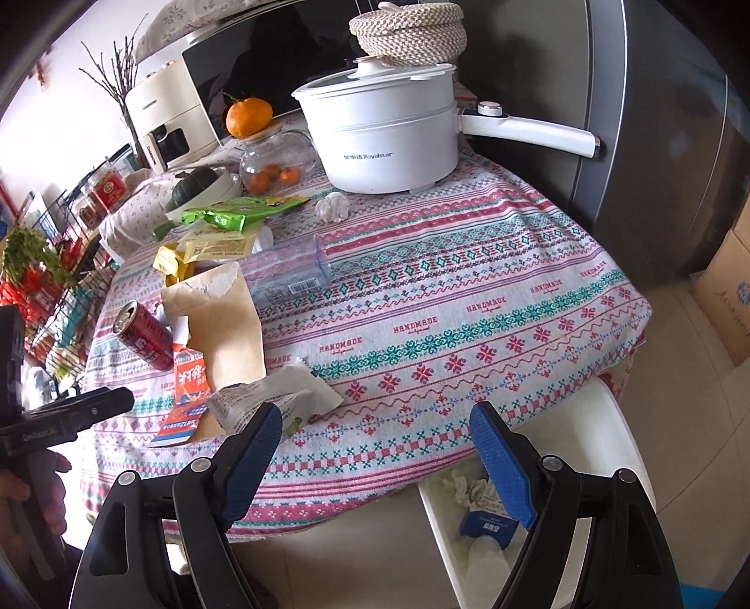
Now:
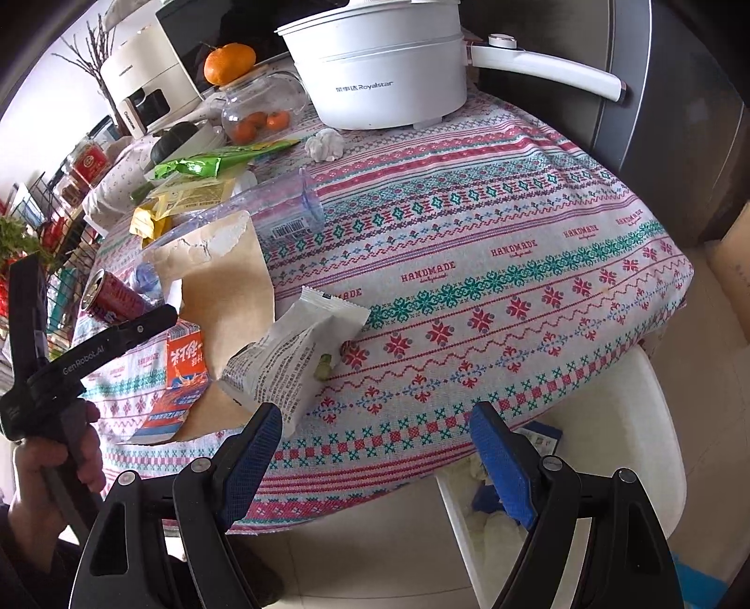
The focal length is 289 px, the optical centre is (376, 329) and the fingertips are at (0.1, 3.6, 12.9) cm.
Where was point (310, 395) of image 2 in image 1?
[318, 419]
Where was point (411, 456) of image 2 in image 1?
[398, 467]
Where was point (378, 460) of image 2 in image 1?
[372, 470]
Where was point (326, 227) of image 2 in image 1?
[333, 284]
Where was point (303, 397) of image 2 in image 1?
[312, 421]
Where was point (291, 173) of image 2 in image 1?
[303, 232]
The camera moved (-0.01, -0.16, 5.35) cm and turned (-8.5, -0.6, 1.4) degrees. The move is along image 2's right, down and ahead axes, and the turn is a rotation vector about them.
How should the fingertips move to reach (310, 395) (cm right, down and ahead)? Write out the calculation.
Match in image 1: (318, 419)
Lens distortion: too large to triangulate
Depth by eye ≈ 17.2 cm
Right of the camera ≈ -4.1 cm
Down from the camera ≈ 4.1 cm
Offset = (right, down, depth) − fingertips = (-4.1, 4.1, 17.2) − (0.1, 3.6, 12.9) = (-4.2, 0.5, 4.3) cm
Between the fingers? no
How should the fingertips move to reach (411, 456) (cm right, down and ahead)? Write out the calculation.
Match in image 1: (398, 467)
Lens distortion: too large to triangulate
Depth by eye ≈ 15.3 cm
Right of the camera ≈ 2.0 cm
Down from the camera ≈ 7.2 cm
Offset = (right, down, depth) − fingertips = (2.0, 7.2, 15.3) − (0.1, 3.6, 12.9) = (1.9, 3.6, 2.4) cm
Between the fingers? no
